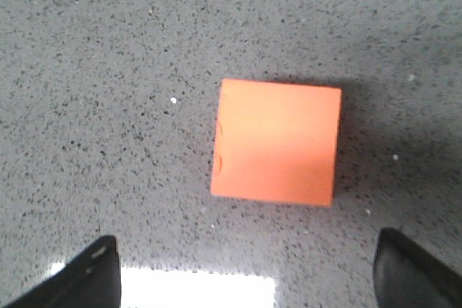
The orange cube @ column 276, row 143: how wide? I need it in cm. 6.1 cm
